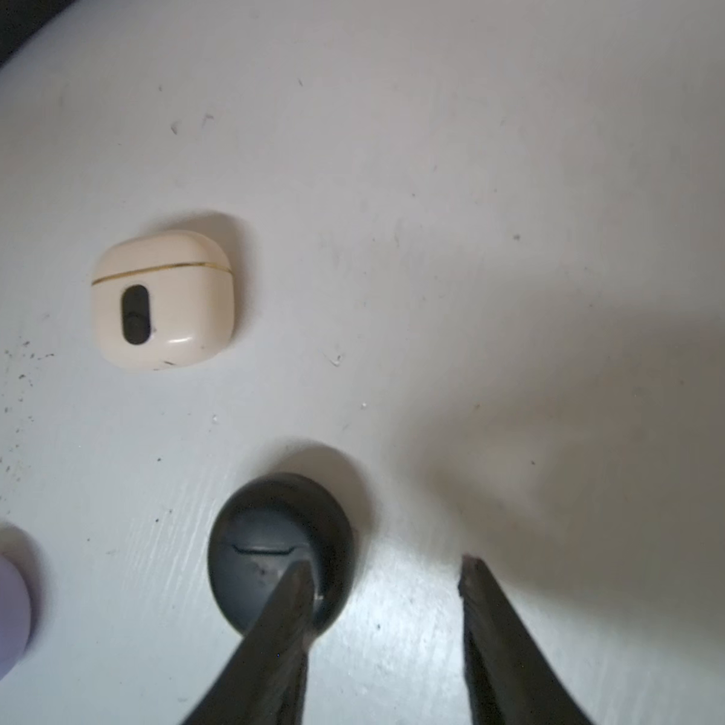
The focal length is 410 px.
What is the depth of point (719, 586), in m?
0.111
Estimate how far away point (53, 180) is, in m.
0.182
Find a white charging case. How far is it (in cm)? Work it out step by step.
Position in the image: (163, 278)
Edge pixels: (92, 304), (234, 296)
Size in pixels = √((234 − 92)² + (304 − 296)²) = 142 px
True size ≈ 5.1 cm
Depth = focal length × true size ÷ size in pixels = 410 × 5.1 ÷ 142 = 14.7 cm
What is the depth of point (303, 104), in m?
0.152
